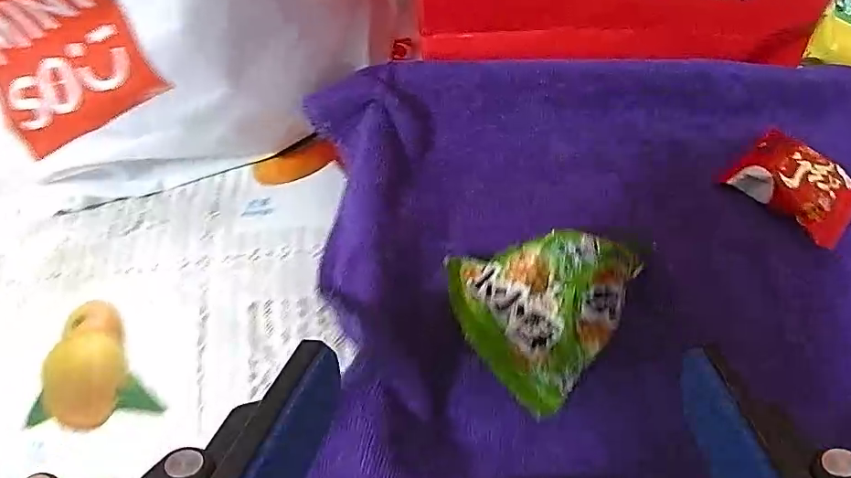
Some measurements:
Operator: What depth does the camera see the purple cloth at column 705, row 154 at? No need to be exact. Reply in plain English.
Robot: Close to 28 cm.
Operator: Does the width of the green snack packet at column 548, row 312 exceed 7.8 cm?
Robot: no
